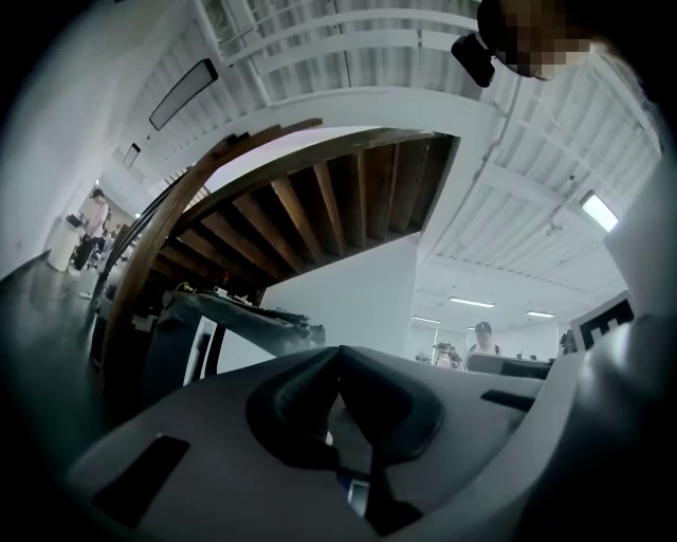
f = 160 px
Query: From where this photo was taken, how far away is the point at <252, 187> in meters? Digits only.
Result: 0.92
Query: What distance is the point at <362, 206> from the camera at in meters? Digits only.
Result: 1.47
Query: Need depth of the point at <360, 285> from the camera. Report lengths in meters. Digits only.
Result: 1.99
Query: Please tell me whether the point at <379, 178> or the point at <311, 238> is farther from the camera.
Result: point at <311, 238>
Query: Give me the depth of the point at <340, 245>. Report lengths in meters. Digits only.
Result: 1.89
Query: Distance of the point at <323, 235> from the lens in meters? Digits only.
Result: 1.75
